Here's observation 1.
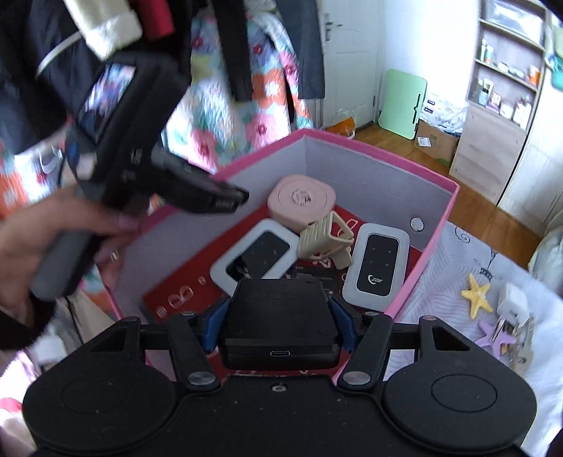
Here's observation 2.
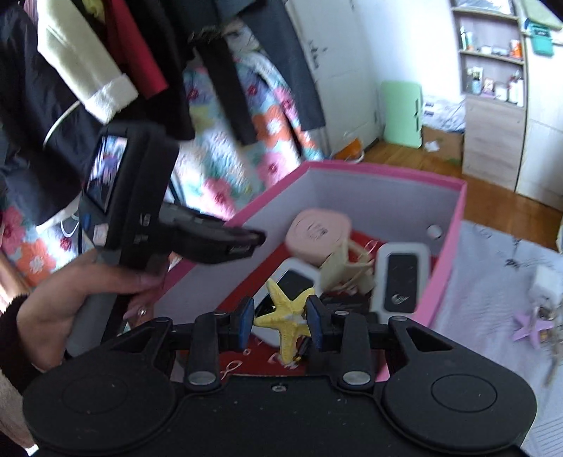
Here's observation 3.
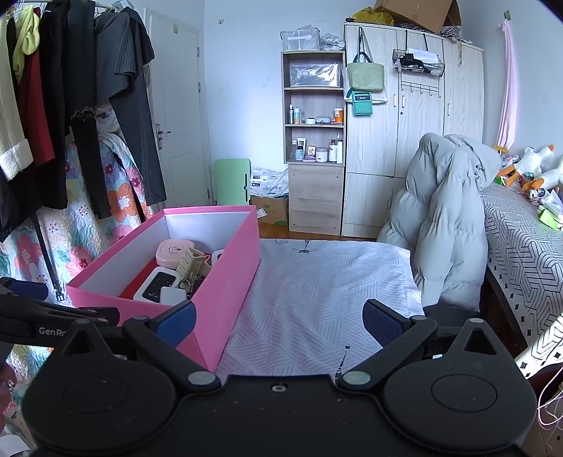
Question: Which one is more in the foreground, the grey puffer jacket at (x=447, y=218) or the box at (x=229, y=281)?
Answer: the box

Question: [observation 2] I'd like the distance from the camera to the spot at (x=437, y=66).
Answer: about 1332mm

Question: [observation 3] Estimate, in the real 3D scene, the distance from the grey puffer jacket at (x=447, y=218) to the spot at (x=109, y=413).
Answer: about 841mm

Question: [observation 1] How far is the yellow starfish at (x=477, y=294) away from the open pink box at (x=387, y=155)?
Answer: about 185mm

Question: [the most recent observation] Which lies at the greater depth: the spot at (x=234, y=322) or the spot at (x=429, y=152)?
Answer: the spot at (x=429, y=152)

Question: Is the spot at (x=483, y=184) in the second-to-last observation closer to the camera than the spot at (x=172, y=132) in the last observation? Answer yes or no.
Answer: yes

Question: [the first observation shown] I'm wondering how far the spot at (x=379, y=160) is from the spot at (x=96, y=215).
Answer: about 268mm

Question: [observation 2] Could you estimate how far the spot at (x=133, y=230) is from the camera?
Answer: about 140mm

